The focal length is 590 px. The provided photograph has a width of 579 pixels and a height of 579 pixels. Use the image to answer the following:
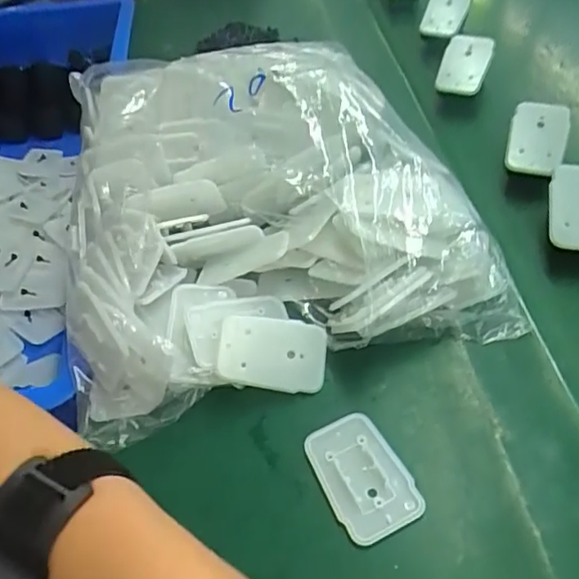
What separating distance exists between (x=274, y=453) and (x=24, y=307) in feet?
1.19

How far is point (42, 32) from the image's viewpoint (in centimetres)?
68.4

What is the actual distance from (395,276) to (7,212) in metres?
0.48

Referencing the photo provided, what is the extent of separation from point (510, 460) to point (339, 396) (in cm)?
10.2

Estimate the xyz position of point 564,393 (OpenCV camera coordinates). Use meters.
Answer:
(0.158, 0.060, 0.336)

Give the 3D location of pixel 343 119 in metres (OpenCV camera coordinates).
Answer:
(0.038, -0.118, 0.407)

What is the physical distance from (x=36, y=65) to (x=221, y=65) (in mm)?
391

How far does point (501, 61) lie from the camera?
0.49 metres

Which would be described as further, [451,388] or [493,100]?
[493,100]

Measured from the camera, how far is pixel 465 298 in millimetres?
370

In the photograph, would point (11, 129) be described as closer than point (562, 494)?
No

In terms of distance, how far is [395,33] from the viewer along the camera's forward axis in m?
0.68

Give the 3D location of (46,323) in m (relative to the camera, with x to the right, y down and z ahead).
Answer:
(-0.243, 0.034, 0.585)

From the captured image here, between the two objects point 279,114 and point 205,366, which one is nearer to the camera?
point 205,366

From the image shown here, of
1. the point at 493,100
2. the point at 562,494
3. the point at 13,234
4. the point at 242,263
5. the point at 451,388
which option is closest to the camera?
the point at 562,494

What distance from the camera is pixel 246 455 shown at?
1.127 ft

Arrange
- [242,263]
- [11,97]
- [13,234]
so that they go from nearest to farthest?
1. [242,263]
2. [13,234]
3. [11,97]

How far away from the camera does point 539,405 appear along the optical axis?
1.094 ft

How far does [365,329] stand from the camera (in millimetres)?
348

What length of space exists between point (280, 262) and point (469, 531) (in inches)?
7.75

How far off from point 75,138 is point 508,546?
2.114 feet

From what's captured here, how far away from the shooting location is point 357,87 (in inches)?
17.00

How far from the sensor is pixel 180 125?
1.390ft
